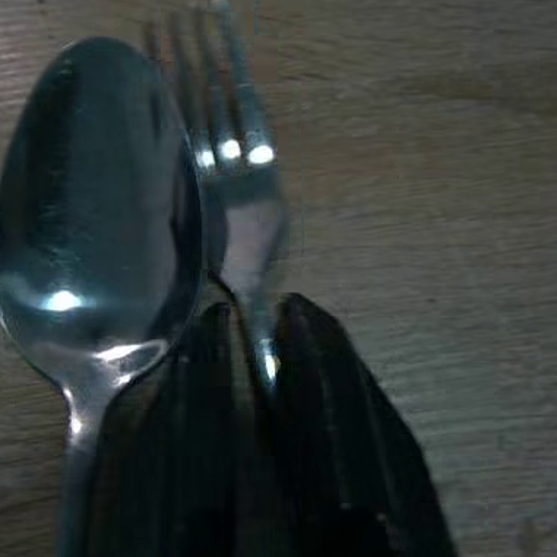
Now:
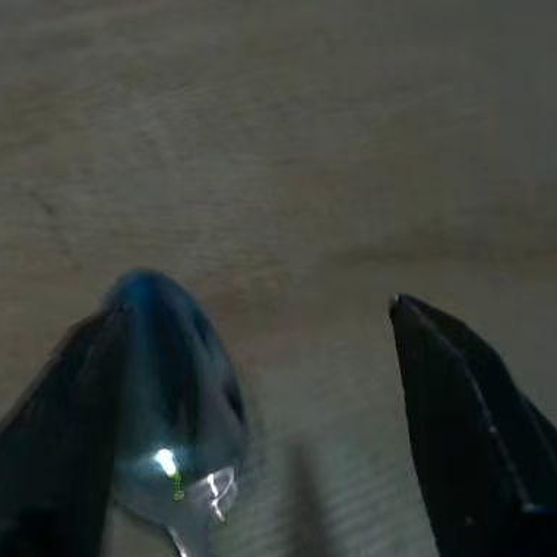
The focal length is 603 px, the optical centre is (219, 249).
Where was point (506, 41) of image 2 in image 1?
out of view
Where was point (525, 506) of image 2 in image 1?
on the gripper
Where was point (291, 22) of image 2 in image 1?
out of view
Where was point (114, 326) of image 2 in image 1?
on the gripper
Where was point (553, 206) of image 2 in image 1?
out of view
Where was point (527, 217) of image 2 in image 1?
out of view
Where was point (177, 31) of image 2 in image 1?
out of view
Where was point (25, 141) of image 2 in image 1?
out of view
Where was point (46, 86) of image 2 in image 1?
out of view
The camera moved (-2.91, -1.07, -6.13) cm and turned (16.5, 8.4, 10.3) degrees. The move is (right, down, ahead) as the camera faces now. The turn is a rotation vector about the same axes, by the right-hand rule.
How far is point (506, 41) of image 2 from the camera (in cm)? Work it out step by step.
In image 1: out of view, so can't triangulate
Depth by eye: about 25.9 cm
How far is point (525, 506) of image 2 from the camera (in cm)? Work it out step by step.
In image 1: it moves with the camera, so can't triangulate
Depth by eye: about 6.5 cm
